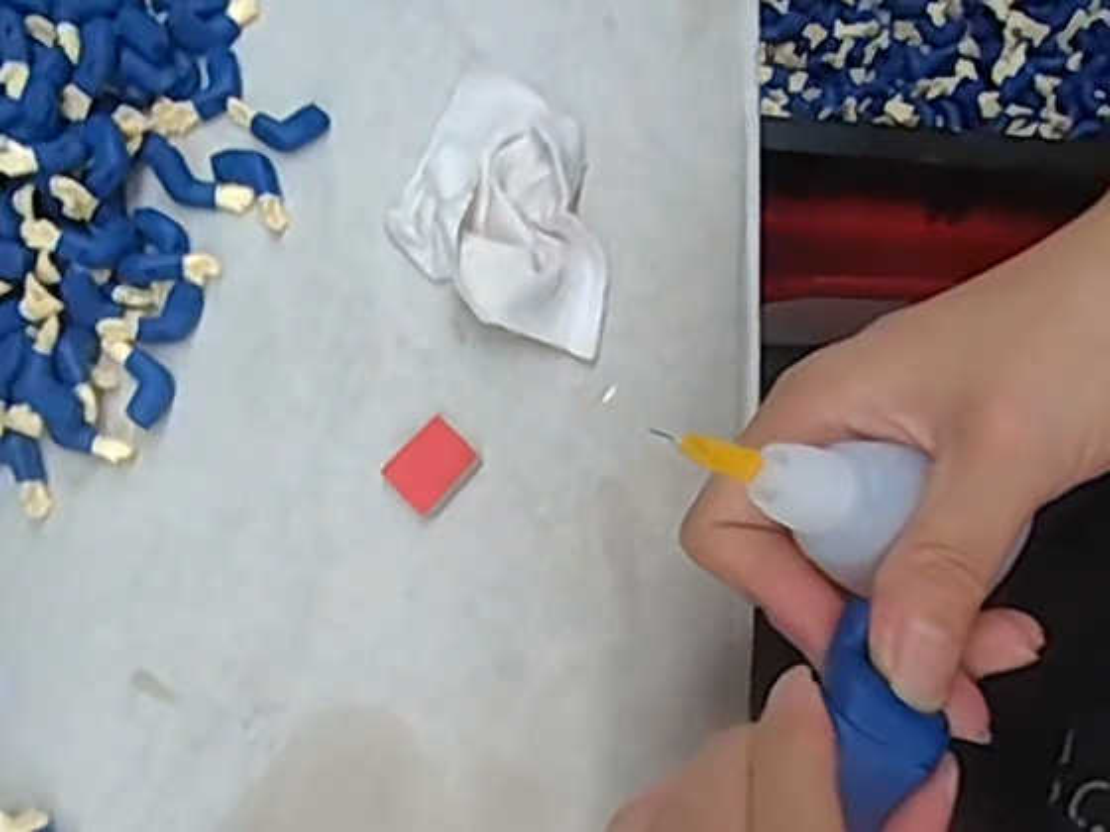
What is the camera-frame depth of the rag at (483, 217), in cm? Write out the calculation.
Edges: (386, 217), (601, 336)
Real size across the line of sight ≈ 6.8 cm
Size in pixels = √((601 - 386)² + (336 - 217)²) = 246 px
Focal length ≈ 1120 px
Depth = focal length · real size / size in pixels = 1120 · 6.8 / 246 = 31.0 cm
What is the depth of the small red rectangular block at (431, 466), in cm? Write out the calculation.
Edges: (401, 497), (462, 435)
Real size across the line of sight ≈ 2.4 cm
Size in pixels = √((462 - 401)² + (497 - 435)²) = 87 px
Depth = focal length · real size / size in pixels = 1120 · 2.4 / 87 = 30.9 cm
